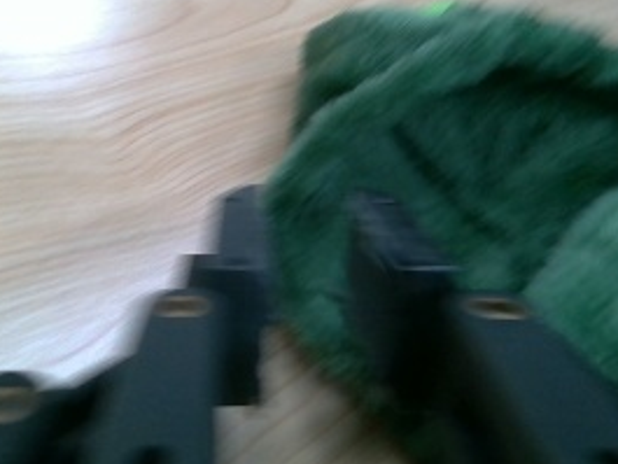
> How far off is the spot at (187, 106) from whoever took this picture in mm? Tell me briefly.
The camera is 149 millimeters from the spot at (187, 106).
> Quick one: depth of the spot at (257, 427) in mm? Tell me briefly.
112 millimeters from the camera.
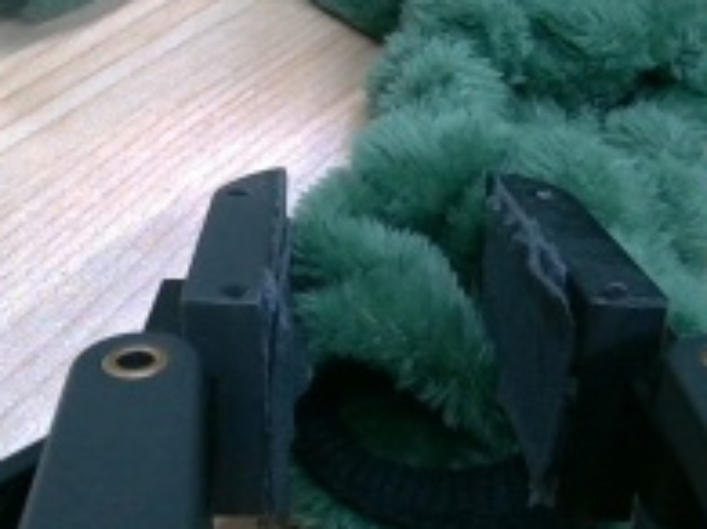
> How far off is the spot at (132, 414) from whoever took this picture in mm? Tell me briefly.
The camera is 61 millimeters from the spot at (132, 414).
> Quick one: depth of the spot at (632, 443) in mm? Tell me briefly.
77 millimeters from the camera.
